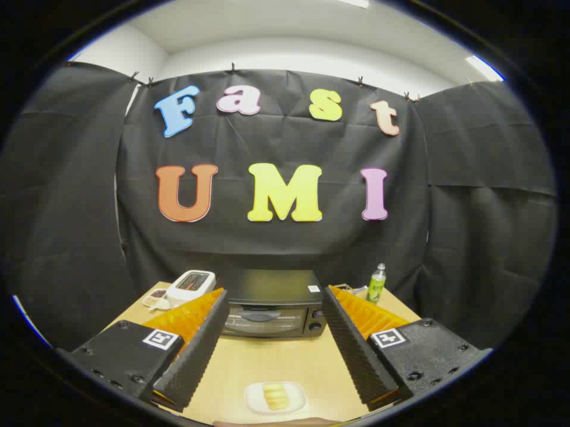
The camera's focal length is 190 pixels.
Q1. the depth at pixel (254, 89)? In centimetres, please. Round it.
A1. 86 cm.

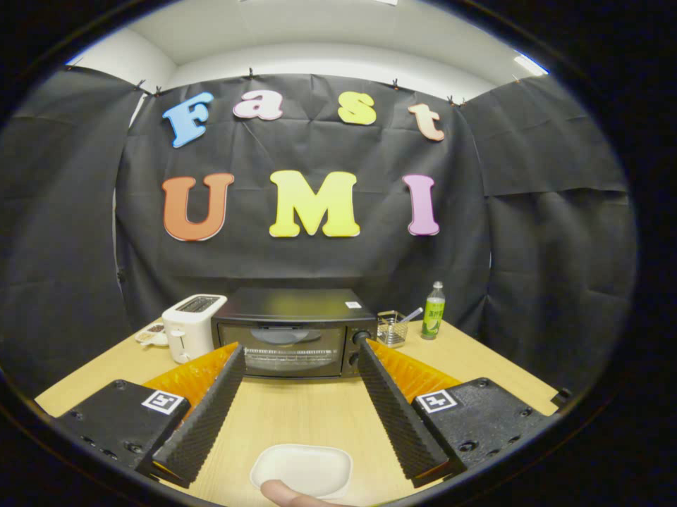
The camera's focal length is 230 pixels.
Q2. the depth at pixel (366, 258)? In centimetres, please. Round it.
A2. 88 cm.

